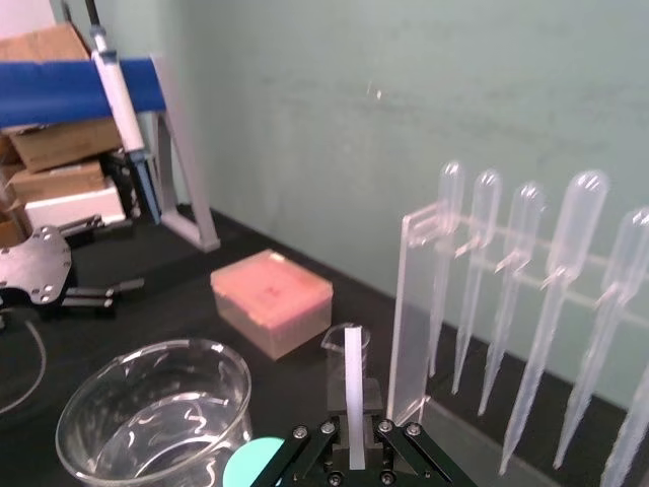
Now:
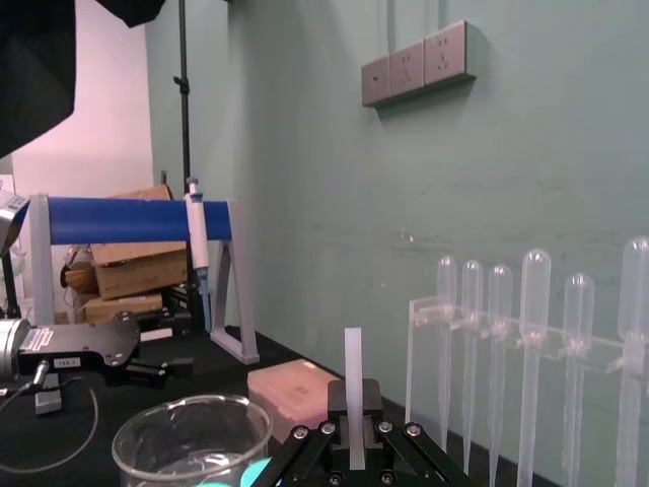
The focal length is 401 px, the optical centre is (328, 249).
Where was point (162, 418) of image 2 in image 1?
[116, 374]
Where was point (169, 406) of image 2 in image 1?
[122, 360]
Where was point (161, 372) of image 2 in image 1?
[108, 303]
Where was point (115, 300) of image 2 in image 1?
[45, 173]
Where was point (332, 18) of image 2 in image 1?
out of view
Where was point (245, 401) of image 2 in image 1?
[217, 347]
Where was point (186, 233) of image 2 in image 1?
[105, 107]
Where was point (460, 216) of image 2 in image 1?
[437, 68]
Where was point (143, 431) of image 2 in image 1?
[95, 395]
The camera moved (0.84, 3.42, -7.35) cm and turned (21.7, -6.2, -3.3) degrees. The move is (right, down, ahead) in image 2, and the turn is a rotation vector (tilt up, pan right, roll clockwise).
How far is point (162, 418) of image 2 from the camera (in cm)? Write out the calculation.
In image 1: (116, 374)
Lens distortion: small
With the camera's turn undone = (116, 374) rotated by (-21.7, 6.2, 3.3) degrees = (119, 545)
Disparity in y = 545 - 418 = 127 px
Pixels from centre = 545 - 249 = 296 px
Depth = (focal length · move down - pixels from centre · move ahead) / disparity = (401 · 3.42 - 296 · (-7.35)) / 127 = (1371.42 - (-2175.6)) / 127 = 3547.02 / 127 = 27.9 cm
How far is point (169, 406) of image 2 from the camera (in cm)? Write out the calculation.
In image 1: (122, 360)
Lens distortion: small
With the camera's turn undone = (122, 360) rotated by (-21.7, 6.2, 3.3) degrees = (130, 526)
Disparity in y = 526 - 406 = 120 px
Pixels from centre = 526 - 249 = 277 px
Depth = (focal length · move down - pixels from centre · move ahead) / disparity = (401 · 3.42 - 277 · (-7.35)) / 120 = (1371.42 - (-2035.95)) / 120 = 3407.37 / 120 = 28.4 cm
